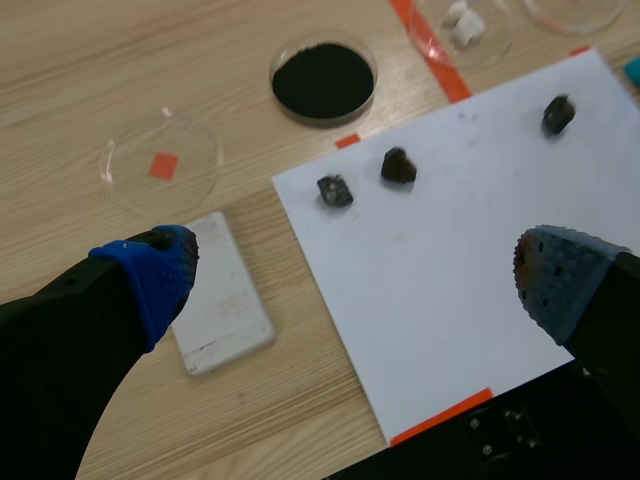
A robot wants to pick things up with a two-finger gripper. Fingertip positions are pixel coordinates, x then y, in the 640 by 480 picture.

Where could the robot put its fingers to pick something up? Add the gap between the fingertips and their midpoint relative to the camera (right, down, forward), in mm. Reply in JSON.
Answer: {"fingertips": [[537, 90], [570, 151]], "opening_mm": 59, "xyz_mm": [184, -102, 311]}

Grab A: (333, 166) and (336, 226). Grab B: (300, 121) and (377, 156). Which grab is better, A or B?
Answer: A

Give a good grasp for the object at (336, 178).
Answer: [[333, 173], [336, 219]]

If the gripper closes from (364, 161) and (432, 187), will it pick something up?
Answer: Yes

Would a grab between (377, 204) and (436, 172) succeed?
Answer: No

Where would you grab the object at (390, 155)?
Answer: [[388, 196], [409, 148]]

